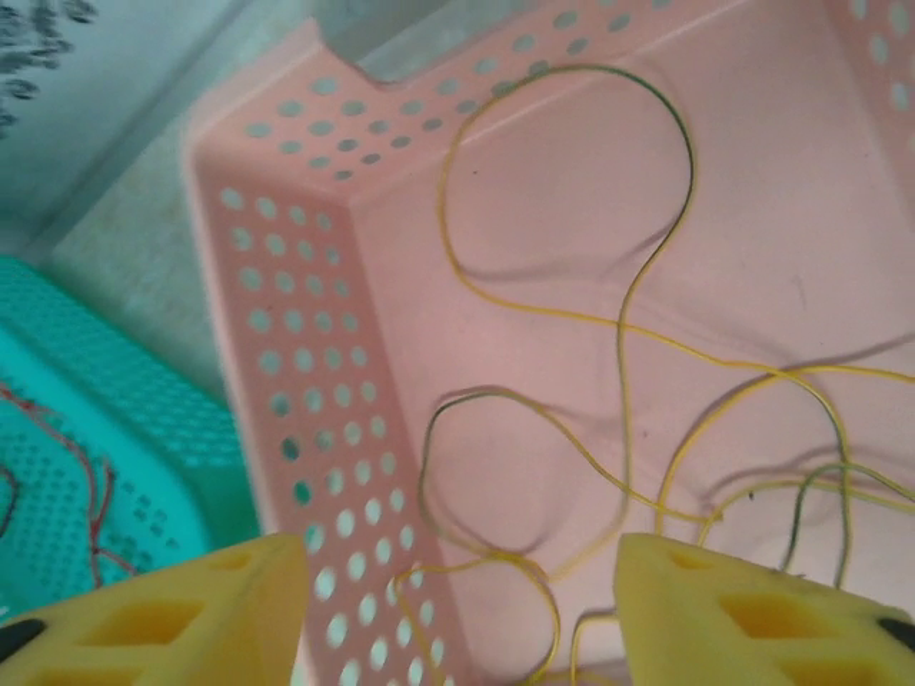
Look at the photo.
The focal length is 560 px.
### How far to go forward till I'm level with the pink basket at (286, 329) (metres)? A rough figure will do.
0.12 metres.

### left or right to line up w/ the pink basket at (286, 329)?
Left.

